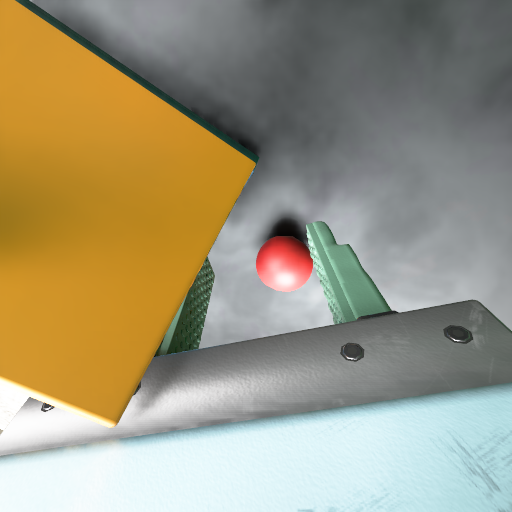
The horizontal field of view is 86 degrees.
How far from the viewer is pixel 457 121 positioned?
0.461 ft

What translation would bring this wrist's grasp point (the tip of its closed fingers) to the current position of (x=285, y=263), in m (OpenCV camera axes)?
(0.016, 0.007, 0.002)

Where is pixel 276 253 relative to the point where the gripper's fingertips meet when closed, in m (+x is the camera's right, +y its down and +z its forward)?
(0.011, 0.001, 0.004)

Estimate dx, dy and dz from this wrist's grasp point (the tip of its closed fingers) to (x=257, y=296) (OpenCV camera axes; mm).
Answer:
(0, 34, 56)

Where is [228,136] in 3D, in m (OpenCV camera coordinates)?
(-0.015, -0.067, 0.152)

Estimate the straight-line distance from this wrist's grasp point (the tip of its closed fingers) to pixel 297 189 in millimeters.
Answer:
46

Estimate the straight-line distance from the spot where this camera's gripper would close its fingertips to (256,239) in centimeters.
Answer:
3.3

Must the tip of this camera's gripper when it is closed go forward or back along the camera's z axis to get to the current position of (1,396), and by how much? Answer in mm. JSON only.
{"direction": "forward", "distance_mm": 1709}

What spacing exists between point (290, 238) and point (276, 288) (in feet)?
0.103

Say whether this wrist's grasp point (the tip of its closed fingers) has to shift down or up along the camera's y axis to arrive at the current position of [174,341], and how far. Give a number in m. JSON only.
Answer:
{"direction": "down", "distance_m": 0.033}

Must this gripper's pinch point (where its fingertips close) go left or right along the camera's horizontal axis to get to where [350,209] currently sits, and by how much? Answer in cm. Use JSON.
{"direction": "right", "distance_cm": 5.7}

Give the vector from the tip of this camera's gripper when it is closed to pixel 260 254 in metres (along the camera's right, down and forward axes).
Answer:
(0.002, 0.002, 0.012)

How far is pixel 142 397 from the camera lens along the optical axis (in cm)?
6.0

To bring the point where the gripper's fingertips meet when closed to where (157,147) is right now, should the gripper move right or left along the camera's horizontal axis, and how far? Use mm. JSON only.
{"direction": "left", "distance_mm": 37}

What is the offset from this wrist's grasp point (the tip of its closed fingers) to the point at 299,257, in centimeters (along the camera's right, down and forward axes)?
(2.4, 0.4, 0.4)

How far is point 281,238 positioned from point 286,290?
1.25 inches

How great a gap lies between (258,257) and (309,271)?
0.104 feet

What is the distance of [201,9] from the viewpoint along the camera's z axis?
127mm

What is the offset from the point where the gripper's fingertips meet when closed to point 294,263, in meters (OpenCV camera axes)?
(0.021, 0.007, 0.002)

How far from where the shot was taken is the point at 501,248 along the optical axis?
0.172 metres
